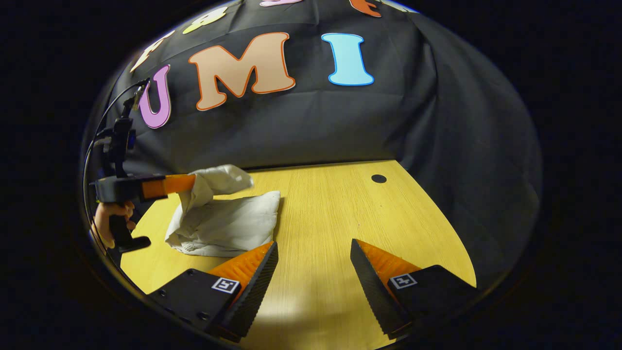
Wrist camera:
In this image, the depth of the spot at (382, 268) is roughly 88 mm.
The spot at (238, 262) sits 99 mm from the camera.
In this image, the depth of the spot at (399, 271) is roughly 78 mm.
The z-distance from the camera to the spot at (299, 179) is 579 mm.
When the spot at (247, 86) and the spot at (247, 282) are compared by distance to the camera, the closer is the spot at (247, 282).
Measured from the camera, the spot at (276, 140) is 562 mm away.
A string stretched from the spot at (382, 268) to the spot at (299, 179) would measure 506 mm.
